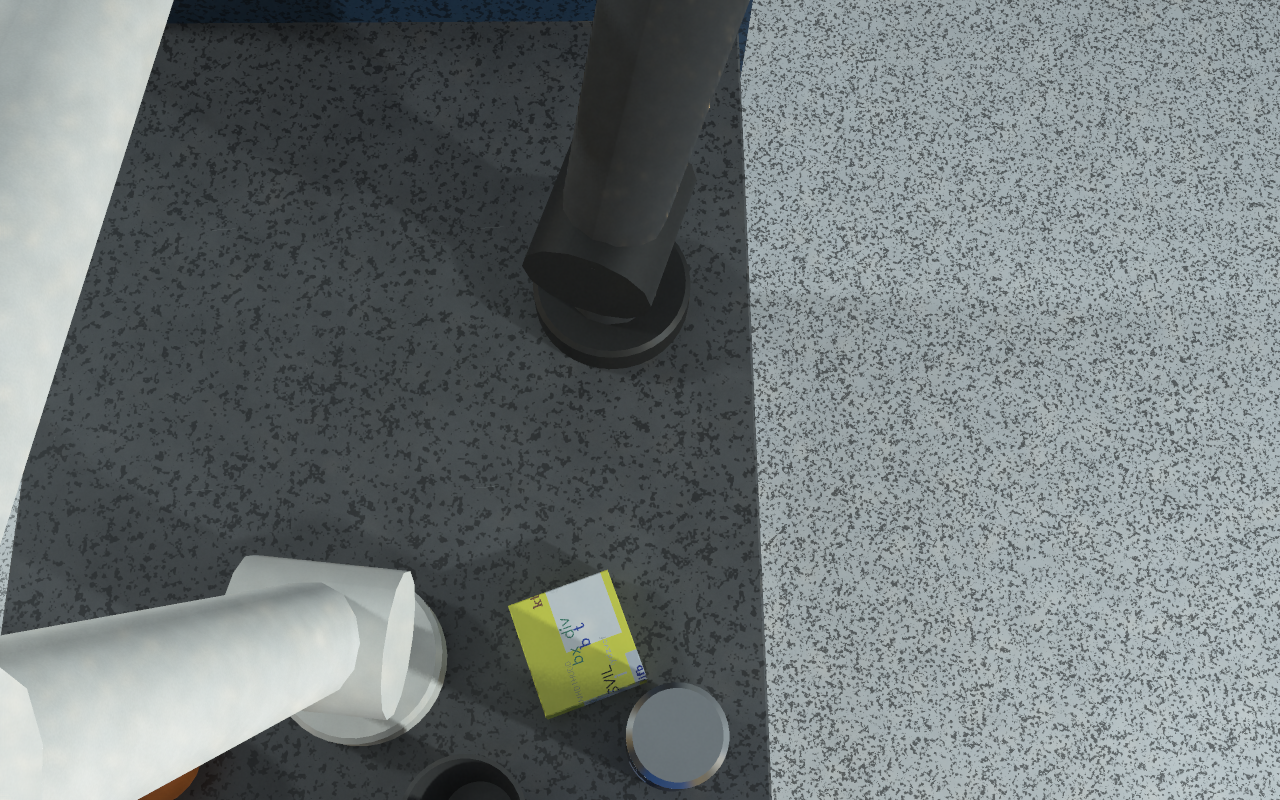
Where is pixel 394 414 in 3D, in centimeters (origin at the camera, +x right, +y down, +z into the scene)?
(-19.2, 1.1, 99.7)

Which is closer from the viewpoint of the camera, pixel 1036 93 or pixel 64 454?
pixel 64 454

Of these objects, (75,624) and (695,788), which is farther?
(695,788)

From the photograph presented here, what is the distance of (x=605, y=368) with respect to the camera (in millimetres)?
1006

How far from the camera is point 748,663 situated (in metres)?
0.94

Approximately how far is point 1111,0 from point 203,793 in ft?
5.42

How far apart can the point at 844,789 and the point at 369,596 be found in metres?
0.95

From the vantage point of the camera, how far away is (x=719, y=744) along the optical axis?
80.6cm

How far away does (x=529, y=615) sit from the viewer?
92.4 centimetres

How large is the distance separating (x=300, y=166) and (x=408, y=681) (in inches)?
17.35

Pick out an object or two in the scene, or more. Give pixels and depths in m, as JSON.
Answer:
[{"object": "box", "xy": [577, 644], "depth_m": 0.918}]

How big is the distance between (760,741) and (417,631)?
0.853ft

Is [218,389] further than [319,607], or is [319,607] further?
[218,389]

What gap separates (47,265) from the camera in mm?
400

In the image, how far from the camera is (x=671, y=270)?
99.9 cm

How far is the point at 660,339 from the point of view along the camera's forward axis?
98.4cm

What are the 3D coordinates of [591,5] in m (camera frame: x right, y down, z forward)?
(-0.041, -0.335, 1.086)

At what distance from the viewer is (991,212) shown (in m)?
1.78
